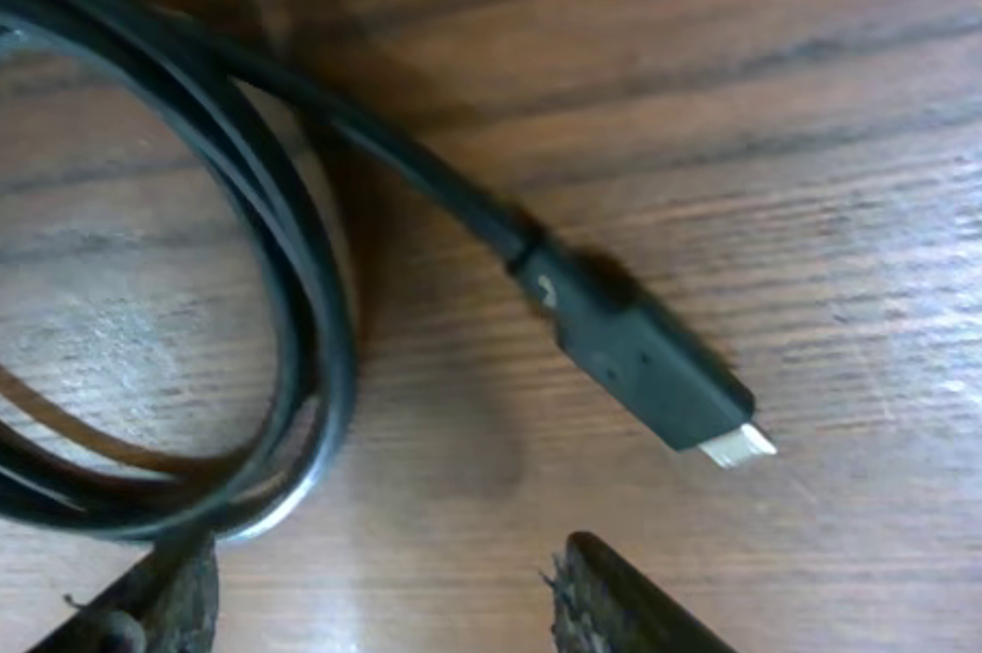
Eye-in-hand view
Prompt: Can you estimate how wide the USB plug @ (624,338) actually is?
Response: 1.1 centimetres

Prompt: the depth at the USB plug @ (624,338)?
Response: 8.3 centimetres

